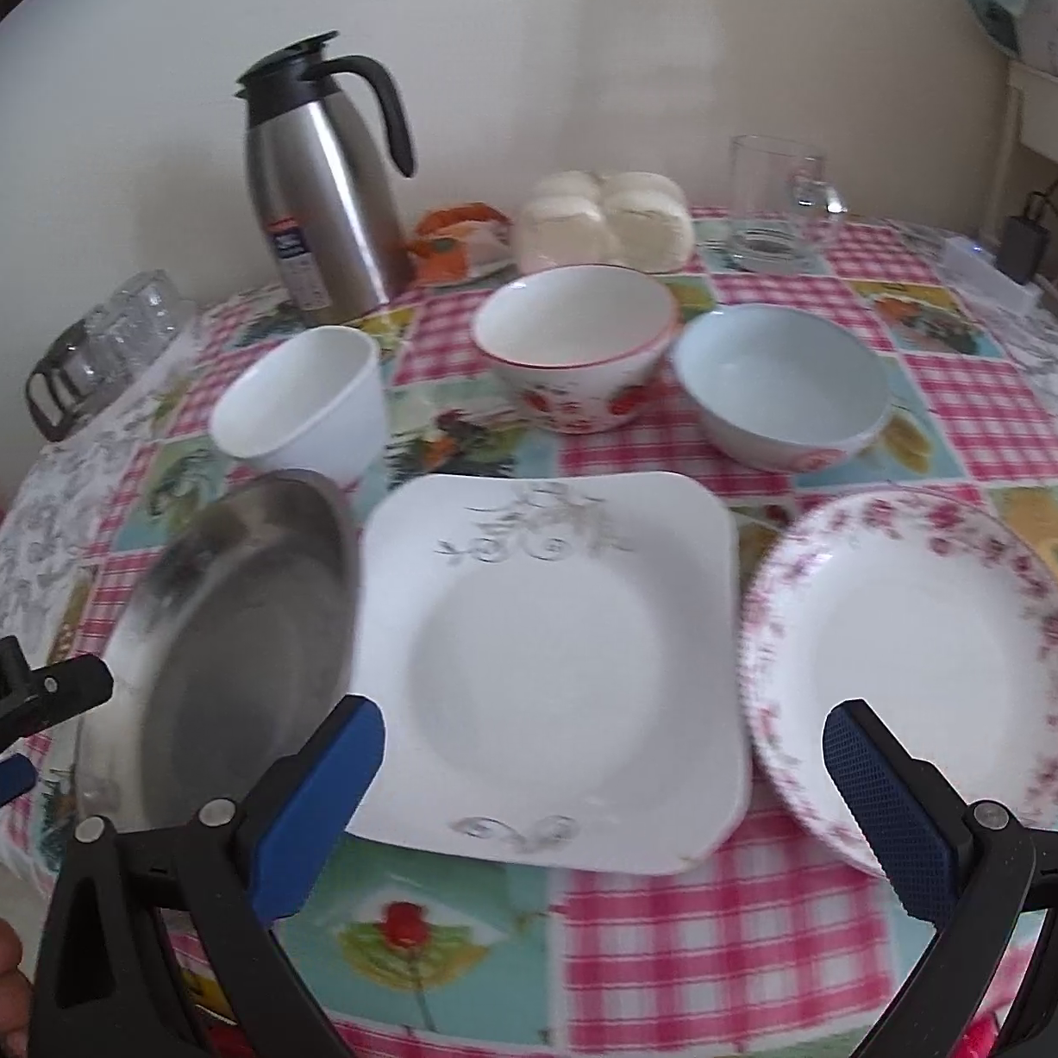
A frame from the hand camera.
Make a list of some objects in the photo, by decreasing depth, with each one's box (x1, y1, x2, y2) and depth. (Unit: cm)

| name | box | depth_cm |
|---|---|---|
| orange plastic bag | [407, 203, 512, 286] | 39.7 |
| white bread bun | [531, 170, 602, 202] | 38.5 |
| white bread bun | [601, 171, 688, 209] | 37.4 |
| white bread bun | [602, 189, 695, 272] | 36.6 |
| white bread bun | [512, 195, 618, 274] | 36.1 |
| clear glass mug | [727, 135, 846, 274] | 35.4 |
| white cup | [209, 326, 388, 488] | 32.1 |
| white bowl with red rim | [471, 265, 679, 434] | 31.9 |
| white bowl with red rim | [672, 304, 892, 473] | 27.2 |
| stainless steel bowl | [75, 471, 358, 830] | 21.9 |
| white square plate | [348, 473, 750, 874] | 21.7 |

